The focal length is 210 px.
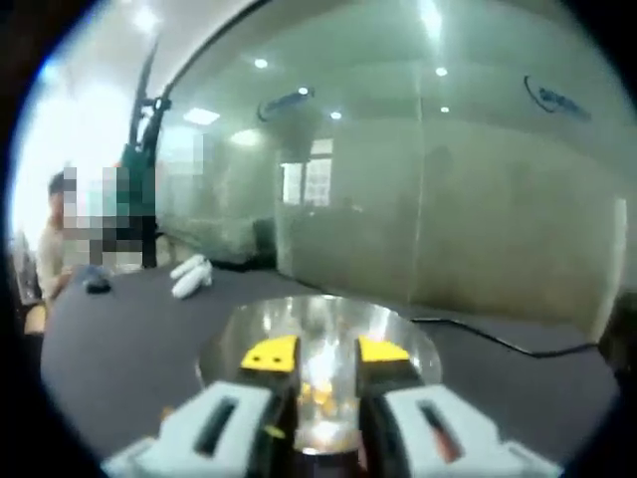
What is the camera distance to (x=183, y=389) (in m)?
0.15

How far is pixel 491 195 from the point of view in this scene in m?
0.32

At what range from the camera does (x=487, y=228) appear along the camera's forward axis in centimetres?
33.8

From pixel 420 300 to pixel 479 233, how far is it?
0.20 m

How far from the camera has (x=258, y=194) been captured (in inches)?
26.21

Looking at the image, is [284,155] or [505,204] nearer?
[505,204]

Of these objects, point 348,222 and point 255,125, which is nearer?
point 348,222

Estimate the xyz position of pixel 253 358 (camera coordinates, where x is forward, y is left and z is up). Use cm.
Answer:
(8.1, 3.4, -5.3)

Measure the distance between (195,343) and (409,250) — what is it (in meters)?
0.45

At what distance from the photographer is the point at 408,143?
398mm

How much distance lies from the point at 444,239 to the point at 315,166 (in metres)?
0.37

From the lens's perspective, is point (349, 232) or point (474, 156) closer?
point (474, 156)

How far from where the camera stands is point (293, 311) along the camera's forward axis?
0.23 metres

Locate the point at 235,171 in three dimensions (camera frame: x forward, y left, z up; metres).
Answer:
(0.722, 0.358, 0.272)

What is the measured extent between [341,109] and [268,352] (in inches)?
21.59

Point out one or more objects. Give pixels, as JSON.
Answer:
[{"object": "black cable", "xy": [499, 342]}, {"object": "stainless steel bowl", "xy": [318, 339]}]

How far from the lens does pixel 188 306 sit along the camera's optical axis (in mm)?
346

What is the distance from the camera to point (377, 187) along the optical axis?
0.46m
